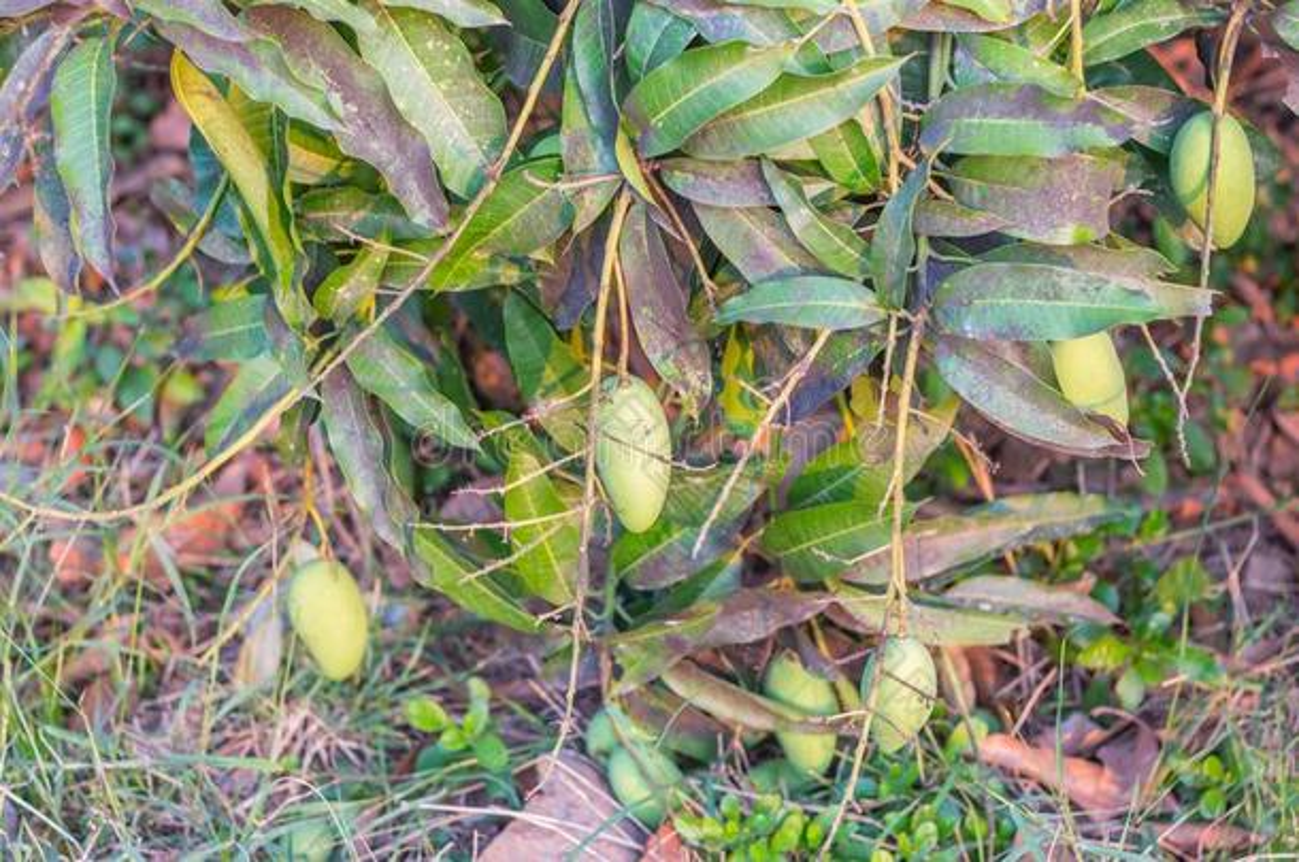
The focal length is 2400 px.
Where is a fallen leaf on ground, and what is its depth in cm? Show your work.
Location: (1059, 773)
Edge pixels: (980, 743), (1129, 801)
Size in the image = sqrt((1129 - 980)^2 + (801 - 743)^2) = 160 px
True size: about 11.0 cm
Distance = focal length * true size / size in the image = 2400 * 11.0 / 160 = 165.0 cm
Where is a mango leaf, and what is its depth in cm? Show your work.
Location: (989, 533)
Edge pixels: (844, 575), (1129, 507)
Size in the image = sqrt((1129 - 844)^2 + (575 - 507)^2) = 293 px
True size: about 19.8 cm
Distance = focal length * true size / size in the image = 2400 * 19.8 / 293 = 162.2 cm
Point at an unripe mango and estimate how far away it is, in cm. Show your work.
Location: (633, 452)
Edge pixels: (627, 379), (642, 531)
Size in the image = sqrt((642 - 627)^2 + (531 - 379)^2) = 153 px
True size: about 9.1 cm
Distance = focal length * true size / size in the image = 2400 * 9.1 / 153 = 142.7 cm
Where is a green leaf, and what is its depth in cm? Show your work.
Location: (1055, 301)
Edge pixels: (935, 303), (1212, 299)
Size in the image = sqrt((1212 - 935)^2 + (303 - 299)^2) = 277 px
True size: about 15.8 cm
Distance = focal length * true size / size in the image = 2400 * 15.8 / 277 = 136.9 cm
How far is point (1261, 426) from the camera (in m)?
1.953
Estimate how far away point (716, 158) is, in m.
1.403
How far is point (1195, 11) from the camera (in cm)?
145.1
